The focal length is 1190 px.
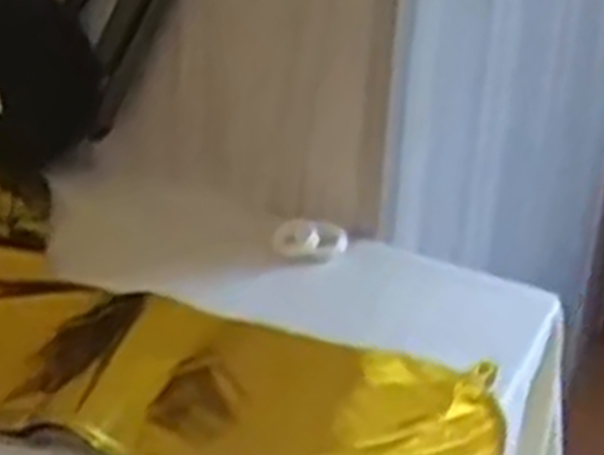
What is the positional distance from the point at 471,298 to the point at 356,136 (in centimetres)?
11.3

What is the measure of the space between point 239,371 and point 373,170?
0.527 ft

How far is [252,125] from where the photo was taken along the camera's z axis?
0.70 metres

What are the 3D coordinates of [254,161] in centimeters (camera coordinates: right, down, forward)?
(-2.8, -3.9, 70.8)

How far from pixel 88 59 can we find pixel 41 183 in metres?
0.09

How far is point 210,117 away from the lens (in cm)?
70.8

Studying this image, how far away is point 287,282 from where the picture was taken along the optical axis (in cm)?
68.1

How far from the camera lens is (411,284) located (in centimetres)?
68.1

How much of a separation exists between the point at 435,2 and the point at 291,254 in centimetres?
19.7

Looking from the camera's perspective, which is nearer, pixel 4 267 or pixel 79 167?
pixel 4 267

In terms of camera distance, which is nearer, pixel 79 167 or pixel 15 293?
pixel 15 293

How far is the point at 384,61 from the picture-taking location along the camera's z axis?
0.65m

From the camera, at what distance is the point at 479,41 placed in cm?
83.9

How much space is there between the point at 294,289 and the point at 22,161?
20.2 centimetres

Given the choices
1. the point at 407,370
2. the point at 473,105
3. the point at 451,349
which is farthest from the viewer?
the point at 473,105

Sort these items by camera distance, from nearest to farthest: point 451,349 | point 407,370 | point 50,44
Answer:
1. point 407,370
2. point 451,349
3. point 50,44

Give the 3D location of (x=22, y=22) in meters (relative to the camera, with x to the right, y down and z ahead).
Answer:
(-0.170, -0.124, 0.726)

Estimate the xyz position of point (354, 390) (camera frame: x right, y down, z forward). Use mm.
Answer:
(26, 79, 577)

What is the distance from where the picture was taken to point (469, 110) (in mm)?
864

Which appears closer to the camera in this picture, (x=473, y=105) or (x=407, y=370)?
(x=407, y=370)

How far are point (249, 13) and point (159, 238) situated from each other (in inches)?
6.25

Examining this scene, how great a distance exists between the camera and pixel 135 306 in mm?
630

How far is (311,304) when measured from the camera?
2.228 feet
